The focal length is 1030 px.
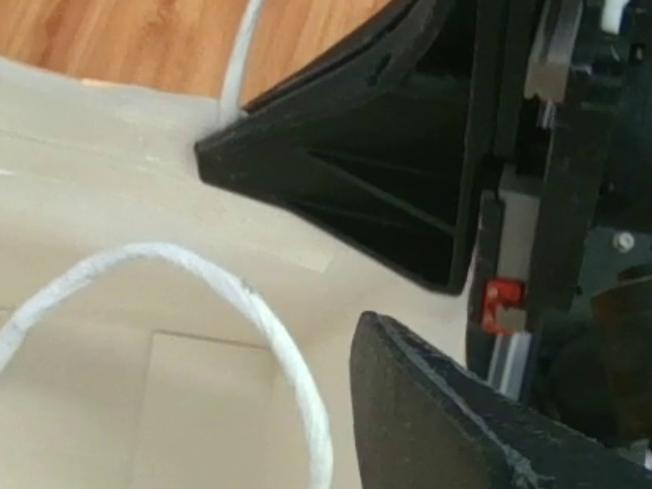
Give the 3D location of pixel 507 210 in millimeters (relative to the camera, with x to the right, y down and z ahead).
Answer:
(37, -7, 227)

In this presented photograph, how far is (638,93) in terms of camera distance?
21.0cm

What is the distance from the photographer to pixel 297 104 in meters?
0.253

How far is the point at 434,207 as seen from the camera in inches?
10.11

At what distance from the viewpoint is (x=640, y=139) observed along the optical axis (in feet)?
0.698

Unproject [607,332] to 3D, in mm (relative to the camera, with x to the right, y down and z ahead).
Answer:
(119, 38, 475)

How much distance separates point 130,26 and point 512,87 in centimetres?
40.3

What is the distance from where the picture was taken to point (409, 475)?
0.119m

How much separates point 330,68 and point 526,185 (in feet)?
0.196

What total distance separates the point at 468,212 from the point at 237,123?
0.070 m

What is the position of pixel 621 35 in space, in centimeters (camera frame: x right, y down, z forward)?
(5.1, -3.7, 19.0)

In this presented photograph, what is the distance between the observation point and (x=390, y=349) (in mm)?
129

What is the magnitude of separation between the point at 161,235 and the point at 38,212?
38mm

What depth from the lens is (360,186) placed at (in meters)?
0.262

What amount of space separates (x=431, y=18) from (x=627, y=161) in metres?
0.049

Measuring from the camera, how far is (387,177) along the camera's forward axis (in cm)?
25.7

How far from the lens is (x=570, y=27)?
189 millimetres
